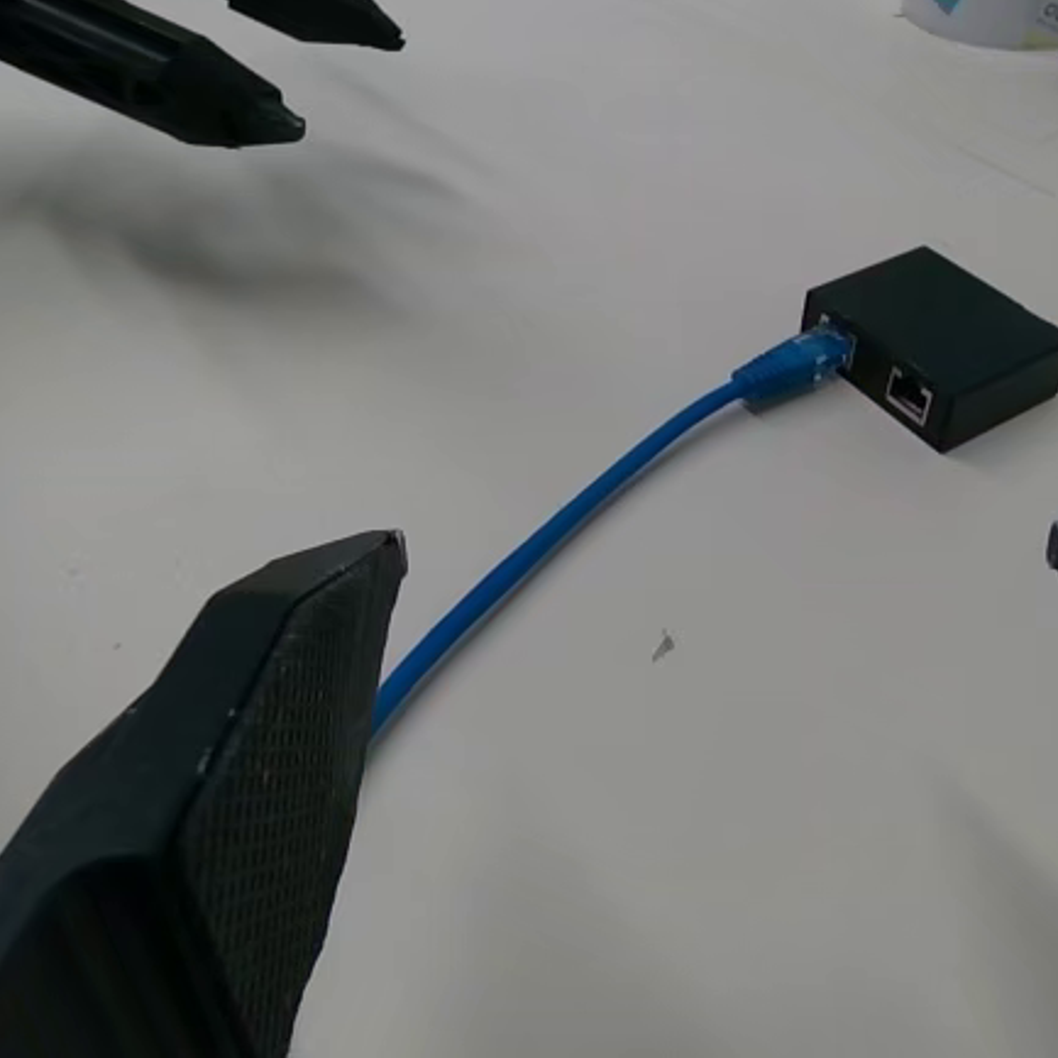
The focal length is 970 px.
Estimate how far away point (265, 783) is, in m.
0.066
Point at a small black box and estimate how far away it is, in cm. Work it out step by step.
Position in the image: (951, 355)
Edge pixels: (827, 283), (1027, 407)
Span in the image = sqrt((1027 - 827)**2 + (407 - 283)**2) = 235 px
Physical span ~ 6.1 cm
Depth = focal length * physical span / span in the image = 970 * 6.1 / 235 = 25.2 cm
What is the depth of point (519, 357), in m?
0.264
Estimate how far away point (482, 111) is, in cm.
37.2
